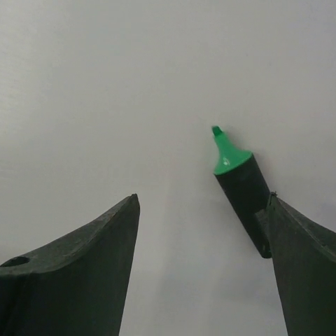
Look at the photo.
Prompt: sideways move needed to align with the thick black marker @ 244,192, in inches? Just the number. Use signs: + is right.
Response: 1.0

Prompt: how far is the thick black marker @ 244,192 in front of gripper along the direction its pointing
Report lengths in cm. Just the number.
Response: 2.7

